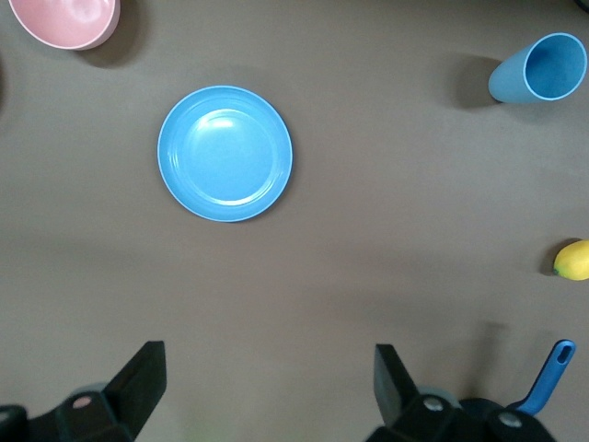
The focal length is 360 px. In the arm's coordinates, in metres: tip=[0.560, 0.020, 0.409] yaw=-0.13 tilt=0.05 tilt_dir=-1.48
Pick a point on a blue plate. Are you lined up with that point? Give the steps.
Blue plate: pixel (225, 153)
Where the gripper would land: (284, 217)
Gap right in the image ≈ -0.087 m
Gap up in the image ≈ 0.101 m
Image right, in the arm's axes = (cos(yaw), sin(yaw)) = (cos(-0.13), sin(-0.13)) = (0.992, -0.130)
Image up, in the arm's axes = (-sin(yaw), cos(yaw)) = (0.130, 0.992)
Move = gap right * image right + gap up * image up = -0.087 * (0.992, -0.130) + 0.101 * (0.130, 0.992) = (-0.073, 0.112) m
Target = tip + move = (0.560, 0.020) + (-0.073, 0.112) = (0.487, 0.132) m
Length of the move = sqrt((-0.073)^2 + 0.112^2) = 0.134 m
Lined up (within 0.02 m)? 0.134 >= 0.02, so no
